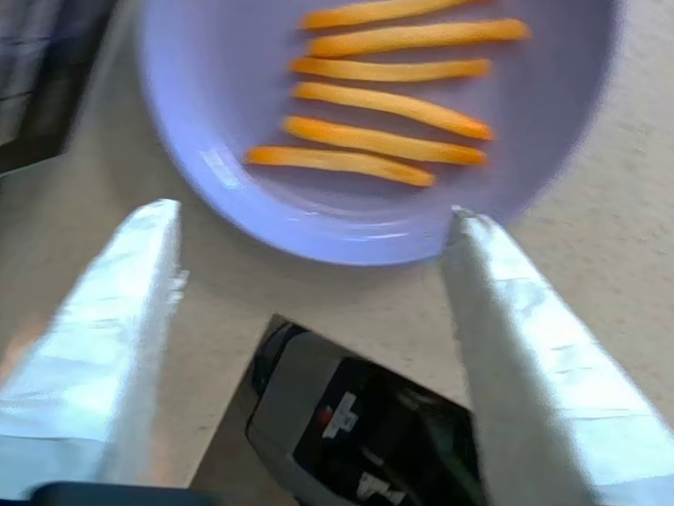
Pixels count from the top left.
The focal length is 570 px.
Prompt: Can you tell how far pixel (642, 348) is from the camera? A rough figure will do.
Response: 30 centimeters

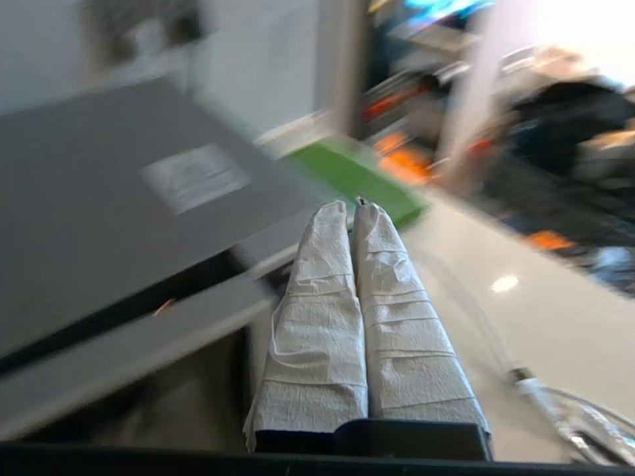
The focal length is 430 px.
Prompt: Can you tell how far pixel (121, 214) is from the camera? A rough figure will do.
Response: 32 centimeters

